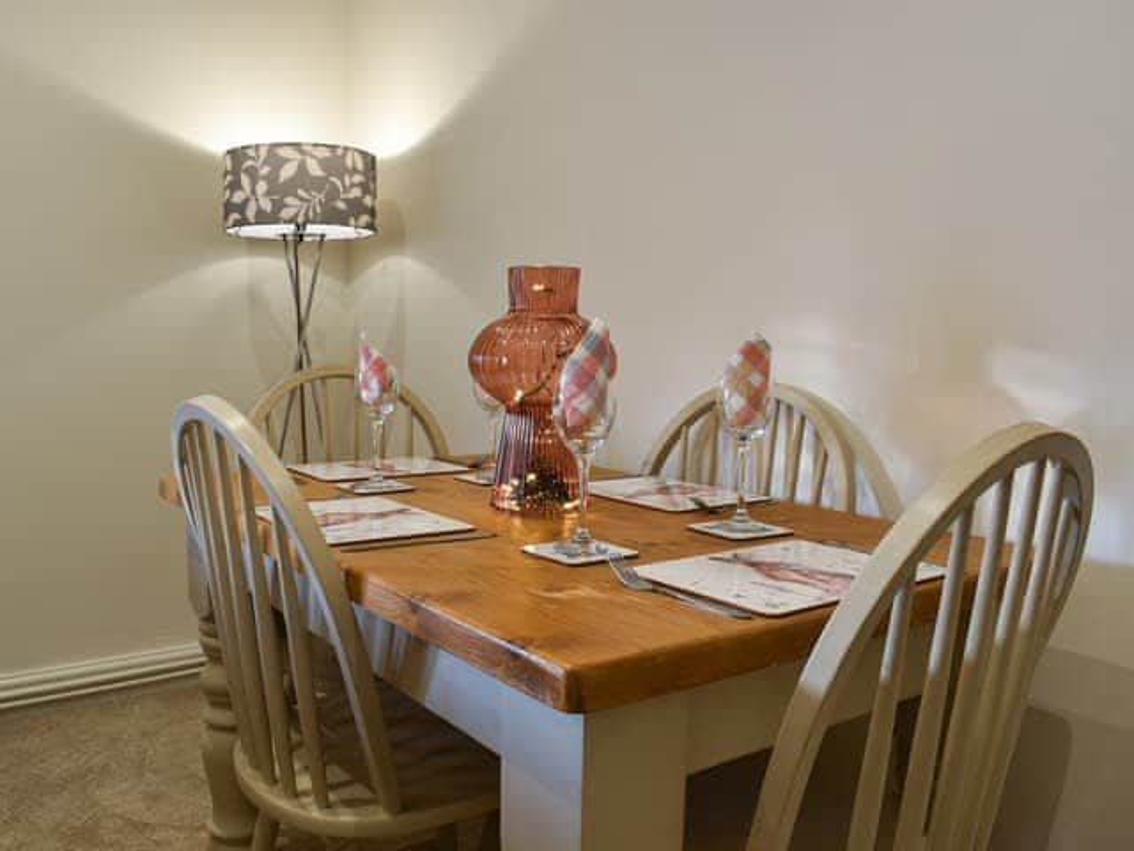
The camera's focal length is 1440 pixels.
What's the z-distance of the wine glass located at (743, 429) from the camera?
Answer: 2.0m from the camera.
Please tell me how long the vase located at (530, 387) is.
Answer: It's 0.4m long.
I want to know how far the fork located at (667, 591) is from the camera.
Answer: 1.7m.
